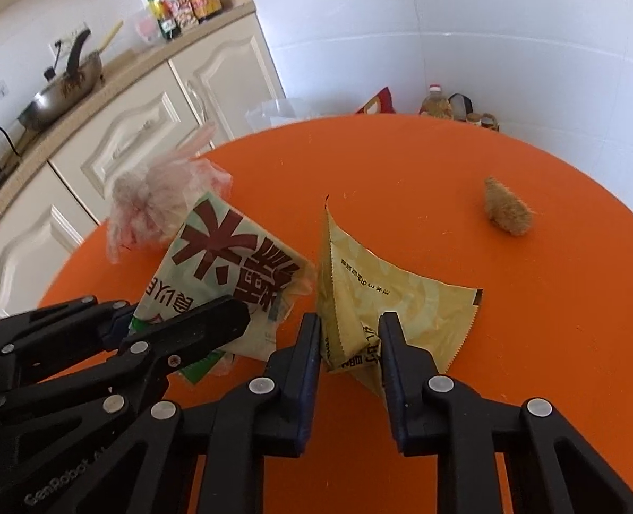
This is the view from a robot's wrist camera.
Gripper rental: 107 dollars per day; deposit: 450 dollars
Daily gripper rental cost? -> 107 dollars
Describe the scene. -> Black gripper jaws reach toward a yellow packet on a round orange tabletop in a kitchen. A printed wrapper and a clear plastic bag lie to the left, and a small brown piece sits to the right. Behind are cream cabinets, a counter with a pan, and white tiled walls.
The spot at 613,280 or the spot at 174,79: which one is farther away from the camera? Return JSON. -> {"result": "spot at 174,79"}
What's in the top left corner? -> A metal pan with a dark handle
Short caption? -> Gripper reaching for a snack wrapper
